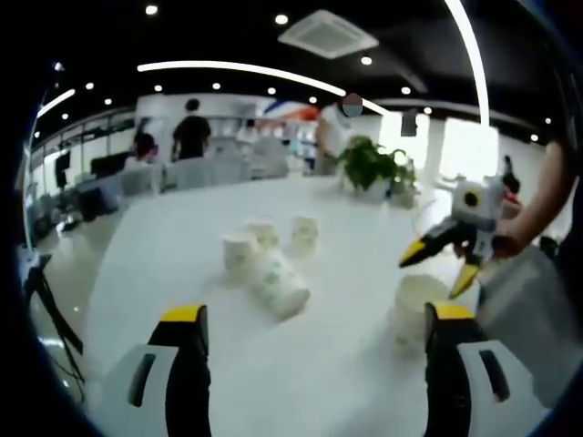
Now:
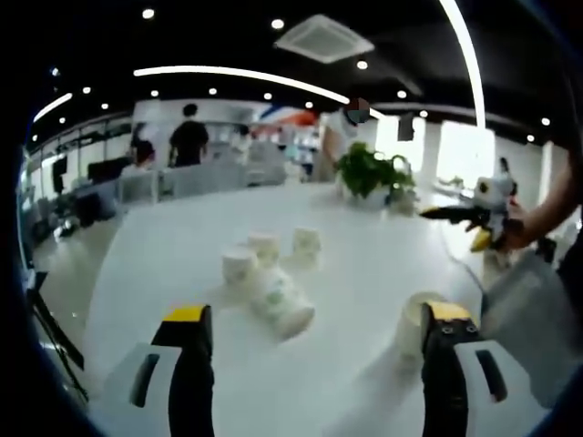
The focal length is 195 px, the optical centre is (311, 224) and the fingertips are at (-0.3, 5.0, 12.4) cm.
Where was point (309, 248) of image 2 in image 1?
[307, 234]
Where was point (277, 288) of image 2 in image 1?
[273, 270]
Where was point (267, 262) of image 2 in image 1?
[266, 246]
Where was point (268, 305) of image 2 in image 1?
[265, 286]
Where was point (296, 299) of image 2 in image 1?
[292, 280]
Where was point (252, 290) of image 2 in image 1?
[251, 273]
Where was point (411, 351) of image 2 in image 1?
[404, 334]
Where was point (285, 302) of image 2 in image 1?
[281, 283]
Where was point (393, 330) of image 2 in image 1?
[386, 312]
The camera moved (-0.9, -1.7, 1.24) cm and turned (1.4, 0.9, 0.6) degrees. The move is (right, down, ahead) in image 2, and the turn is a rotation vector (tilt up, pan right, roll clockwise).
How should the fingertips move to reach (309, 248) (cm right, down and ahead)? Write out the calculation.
Match in image 1: (307, 234)
Lens distortion: small
With the camera's turn undone = (307, 234) rotated by (-1.4, -0.9, -0.6) degrees = (304, 239)
Parallax in y = 239 - 248 = -9 px, too small to triangulate
Depth by eye ~ 38.7 cm
Right of the camera ~ -0.5 cm
Down from the camera ~ 5.0 cm
From the fingertips = (right, down, depth) - fingertips = (-0.5, 5.0, 38.7) - (-0.3, 5.0, 12.4) = (-0.2, 0.0, 26.3) cm
Between the fingers? no
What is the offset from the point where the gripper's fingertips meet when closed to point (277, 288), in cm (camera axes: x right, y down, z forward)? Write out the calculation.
Match in image 1: (273, 270)
Lens distortion: too large to triangulate
Depth by eye ~ 24.5 cm
Right of the camera ~ -4.5 cm
Down from the camera ~ 8.5 cm
From the fingertips = (right, down, depth) - fingertips = (-4.5, 8.5, 24.5) - (-0.3, 5.0, 12.4) = (-4.2, 3.5, 12.1) cm
Between the fingers? no
